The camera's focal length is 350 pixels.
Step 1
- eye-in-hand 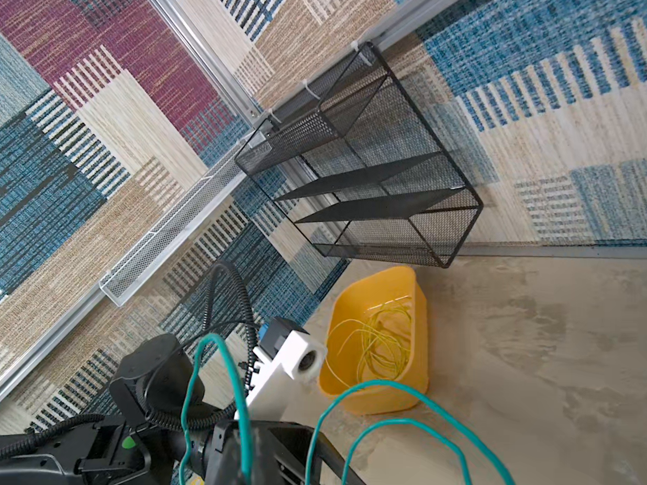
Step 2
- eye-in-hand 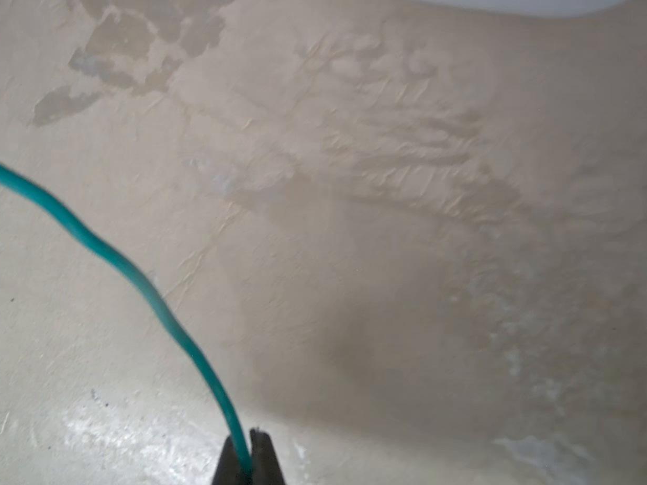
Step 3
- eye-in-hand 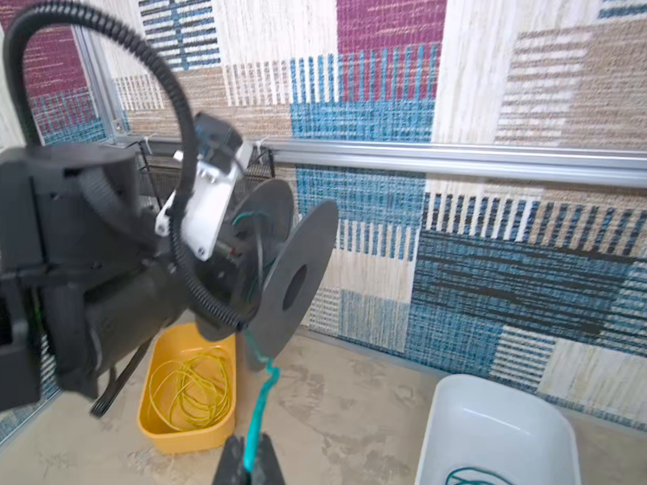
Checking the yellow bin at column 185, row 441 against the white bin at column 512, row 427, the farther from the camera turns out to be the white bin.
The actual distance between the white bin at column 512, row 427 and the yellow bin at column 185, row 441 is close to 50.0 centimeters.
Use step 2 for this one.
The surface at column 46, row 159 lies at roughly 13.6 centimeters from the camera.
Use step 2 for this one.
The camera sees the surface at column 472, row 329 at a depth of 14.3 centimeters.
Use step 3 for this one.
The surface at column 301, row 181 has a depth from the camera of 65.6 centimeters.
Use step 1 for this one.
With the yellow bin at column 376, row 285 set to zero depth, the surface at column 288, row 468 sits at -47.2 centimeters.
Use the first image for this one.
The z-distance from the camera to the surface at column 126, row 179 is 68.9 centimeters.
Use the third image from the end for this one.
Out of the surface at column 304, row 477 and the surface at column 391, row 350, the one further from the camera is the surface at column 391, row 350.
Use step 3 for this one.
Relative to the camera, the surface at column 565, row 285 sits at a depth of 59.5 centimeters.
